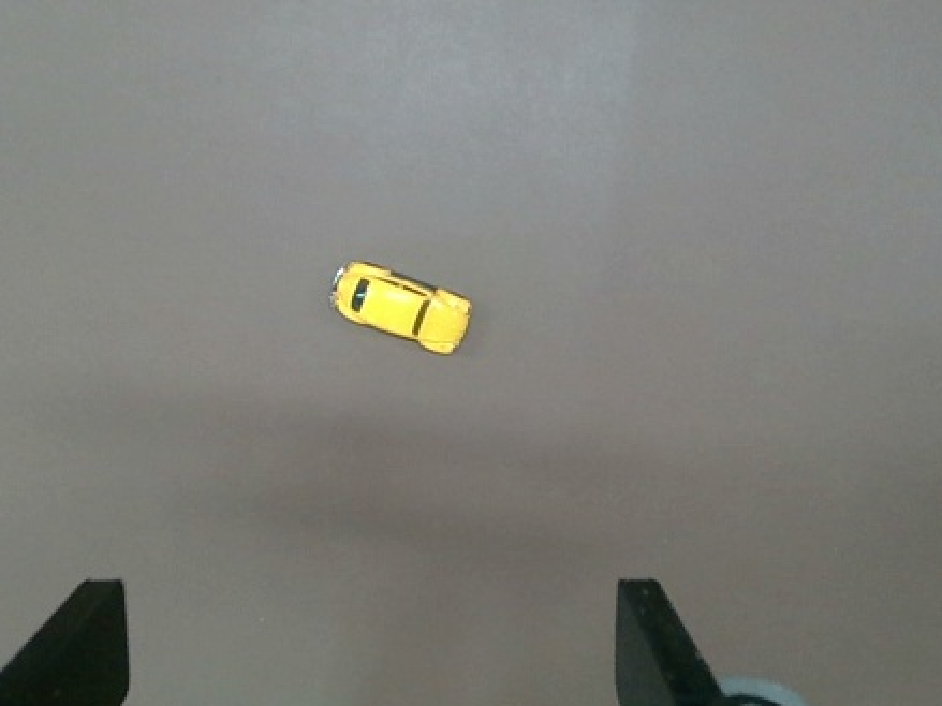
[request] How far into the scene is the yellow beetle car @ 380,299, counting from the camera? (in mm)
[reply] Its depth is about 635 mm.
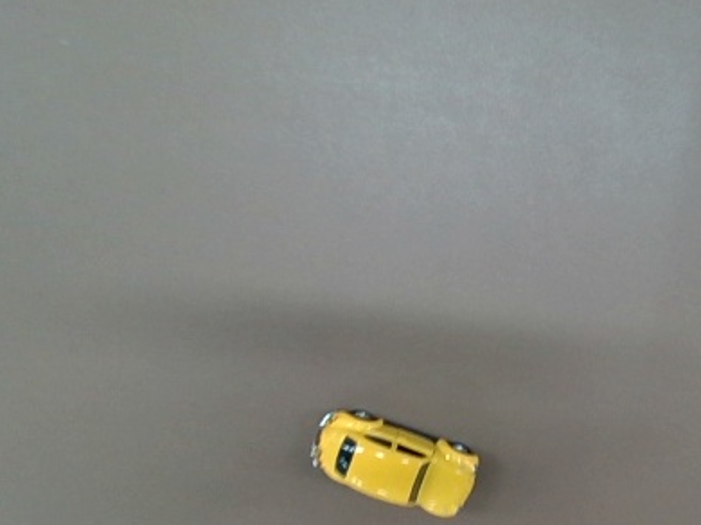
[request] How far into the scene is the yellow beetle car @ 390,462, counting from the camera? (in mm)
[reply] Its depth is about 442 mm.
